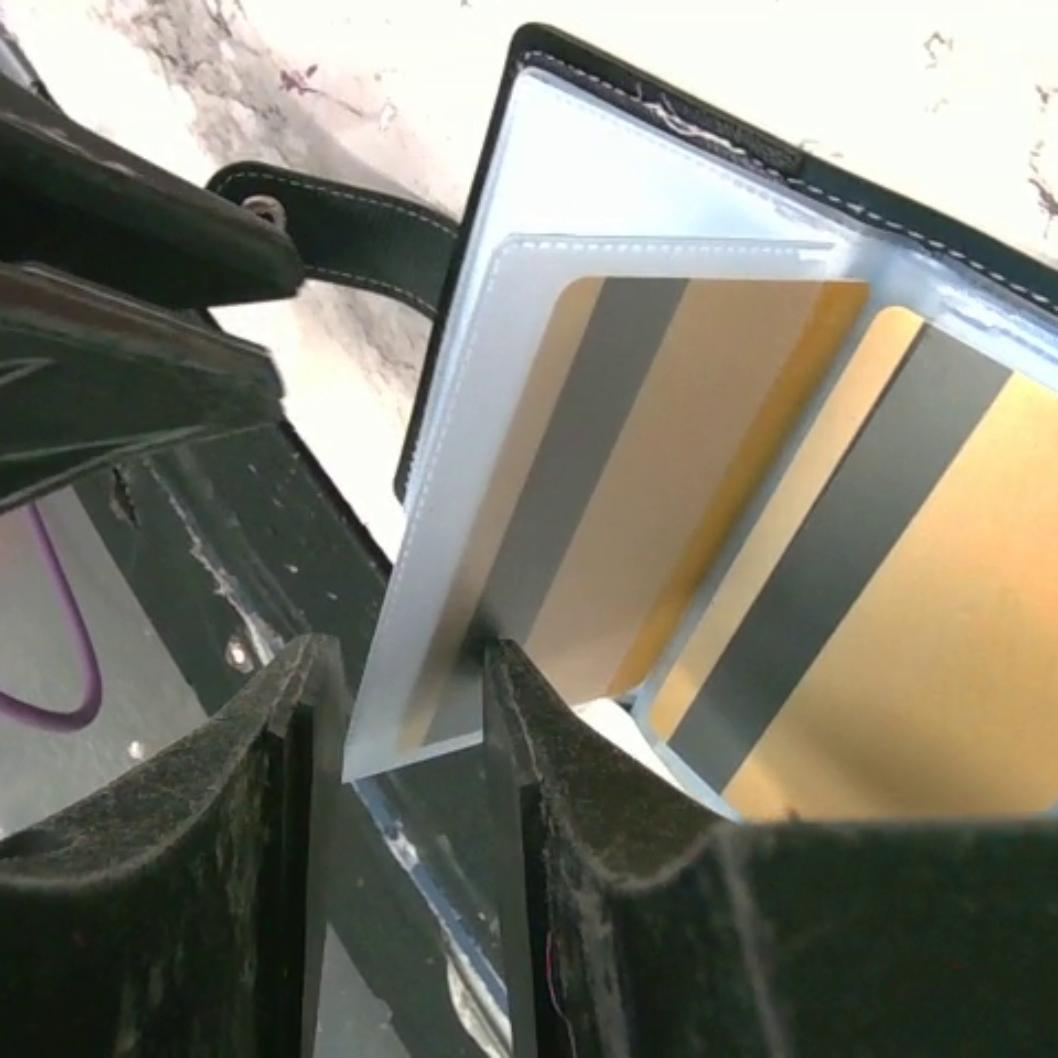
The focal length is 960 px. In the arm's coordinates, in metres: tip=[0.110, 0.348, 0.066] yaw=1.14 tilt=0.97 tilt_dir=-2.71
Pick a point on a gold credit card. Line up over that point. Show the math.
Gold credit card: pixel (999, 574)
Where the gripper would land: (598, 585)
Gap right in the picture ≈ 0.067 m
Gap up in the picture ≈ 0.021 m
Picture right, in the arm's axes = (cos(yaw), sin(yaw)) = (cos(1.14), sin(1.14)) = (0.418, 0.909)
Picture up, in the arm's axes = (-sin(yaw), cos(yaw)) = (-0.909, 0.418)
Move = gap right · picture right + gap up · picture up = 0.067 · (0.418, 0.909) + 0.021 · (-0.909, 0.418) = (0.009, 0.070) m
Goal = tip + move = (0.110, 0.348) + (0.009, 0.070) = (0.119, 0.418) m
Distance to move = √(0.009² + 0.070²) = 0.071 m
Lined up already (within 0.02 m)? 0.071 ≥ 0.02, so no
